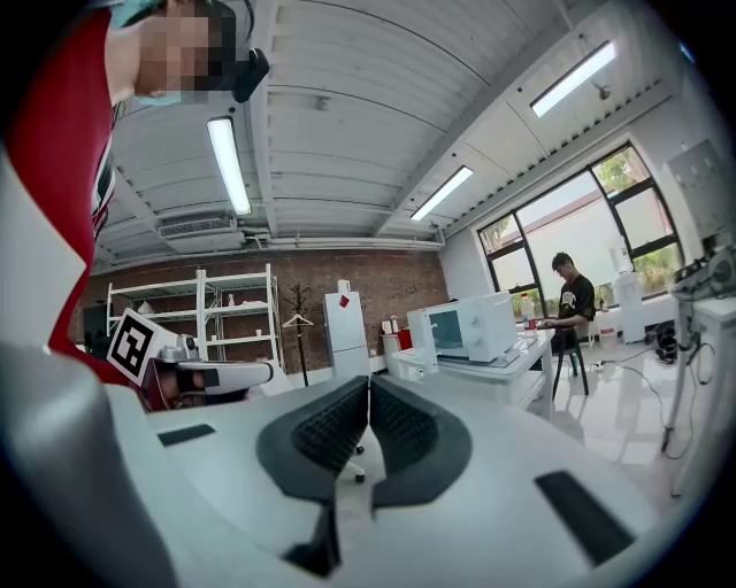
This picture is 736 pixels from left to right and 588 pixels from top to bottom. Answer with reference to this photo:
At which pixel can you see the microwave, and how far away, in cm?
(474, 327), 57.3 cm

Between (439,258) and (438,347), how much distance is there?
12.654ft

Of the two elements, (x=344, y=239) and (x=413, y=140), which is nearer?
(x=413, y=140)

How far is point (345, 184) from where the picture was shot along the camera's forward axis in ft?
6.999

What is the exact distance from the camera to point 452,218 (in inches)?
133.73

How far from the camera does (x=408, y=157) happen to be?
1807mm

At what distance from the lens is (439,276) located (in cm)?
408.0

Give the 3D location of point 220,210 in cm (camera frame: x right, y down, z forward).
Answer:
(-218.0, -118.7, 194.6)

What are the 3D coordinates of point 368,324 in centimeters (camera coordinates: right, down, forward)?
(-0.7, 61.2, 317.6)

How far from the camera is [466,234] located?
11.282ft

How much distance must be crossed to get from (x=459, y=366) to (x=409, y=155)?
90.20 inches

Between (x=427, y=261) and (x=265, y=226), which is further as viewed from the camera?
(x=427, y=261)

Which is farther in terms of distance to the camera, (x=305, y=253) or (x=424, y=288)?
(x=424, y=288)

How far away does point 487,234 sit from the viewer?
3205 mm

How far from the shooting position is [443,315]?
80.6cm

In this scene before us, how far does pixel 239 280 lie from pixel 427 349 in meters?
2.593

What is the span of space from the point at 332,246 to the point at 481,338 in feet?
9.399

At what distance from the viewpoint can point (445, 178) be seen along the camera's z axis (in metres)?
2.204
